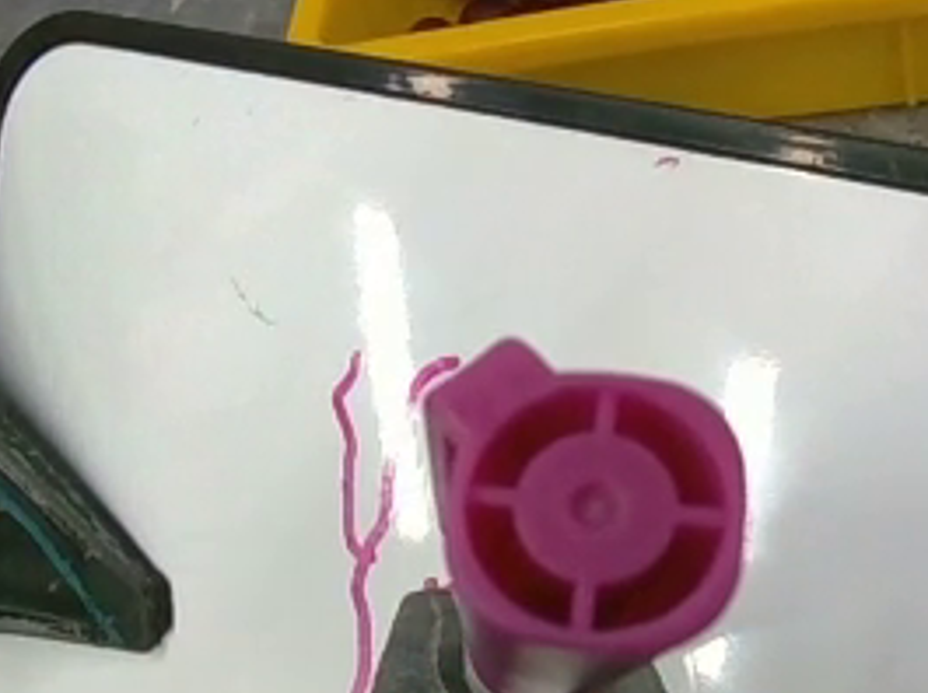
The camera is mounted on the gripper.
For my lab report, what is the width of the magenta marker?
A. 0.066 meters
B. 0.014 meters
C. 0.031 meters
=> B. 0.014 meters
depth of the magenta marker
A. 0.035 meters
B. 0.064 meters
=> B. 0.064 meters
